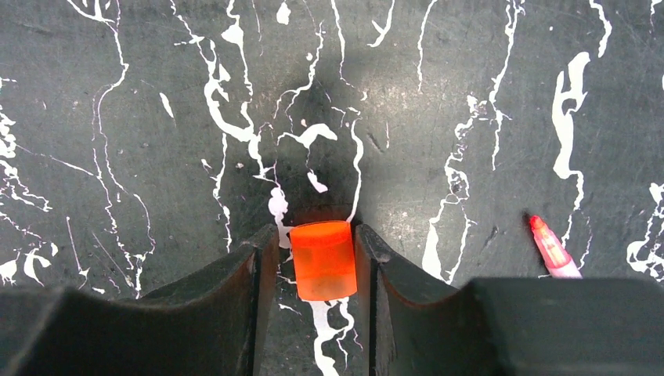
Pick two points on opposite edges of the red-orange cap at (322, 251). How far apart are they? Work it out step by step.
Real span: about 3.4 cm
Endpoints: (319, 222), (329, 300)
Span in pixels = sqrt((329 - 319)^2 + (300 - 222)^2) = 79 px
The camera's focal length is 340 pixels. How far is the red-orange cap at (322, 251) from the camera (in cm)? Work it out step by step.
Distance = focal length * real span / span in pixels = 340 * 3.4 / 79 = 14.6 cm
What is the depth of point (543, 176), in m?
0.150
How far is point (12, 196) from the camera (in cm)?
14.5
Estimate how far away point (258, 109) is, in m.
0.139
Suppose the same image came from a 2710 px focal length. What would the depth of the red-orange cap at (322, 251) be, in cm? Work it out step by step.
Distance = focal length * real span / span in pixels = 2710 * 3.4 / 79 = 116.6 cm
